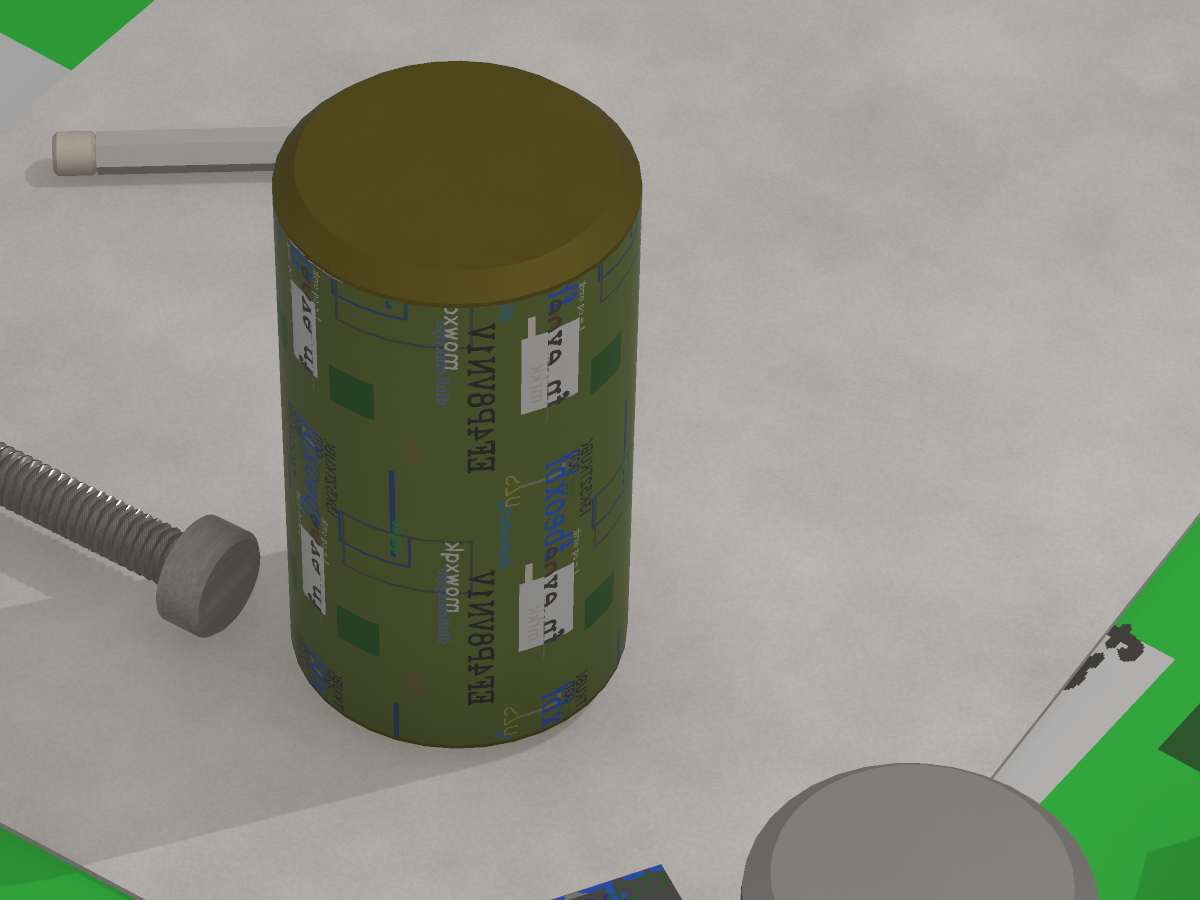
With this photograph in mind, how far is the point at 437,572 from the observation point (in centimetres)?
80.6

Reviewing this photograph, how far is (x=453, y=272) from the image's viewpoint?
0.760 meters

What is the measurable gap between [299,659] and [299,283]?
0.103 meters

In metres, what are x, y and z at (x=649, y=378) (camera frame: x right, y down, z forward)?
(0.010, -0.015, 0.921)

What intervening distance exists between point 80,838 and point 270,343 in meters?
0.141

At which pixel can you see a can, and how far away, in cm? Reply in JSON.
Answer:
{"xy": [458, 399], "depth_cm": 77.6}

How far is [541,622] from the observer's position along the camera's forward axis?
0.821m

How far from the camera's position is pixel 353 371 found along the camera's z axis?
778 millimetres

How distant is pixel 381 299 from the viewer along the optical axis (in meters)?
0.763

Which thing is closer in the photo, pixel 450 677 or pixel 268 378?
pixel 450 677

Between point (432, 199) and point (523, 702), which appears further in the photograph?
point (523, 702)

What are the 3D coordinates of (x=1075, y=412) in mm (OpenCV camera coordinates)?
(99, -8, 916)

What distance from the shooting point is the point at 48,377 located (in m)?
0.918

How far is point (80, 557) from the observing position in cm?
88.0

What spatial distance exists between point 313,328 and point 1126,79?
0.282m

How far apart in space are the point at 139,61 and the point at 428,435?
0.240 meters

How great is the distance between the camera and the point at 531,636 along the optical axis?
0.823 metres

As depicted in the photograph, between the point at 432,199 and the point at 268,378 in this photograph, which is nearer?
the point at 432,199
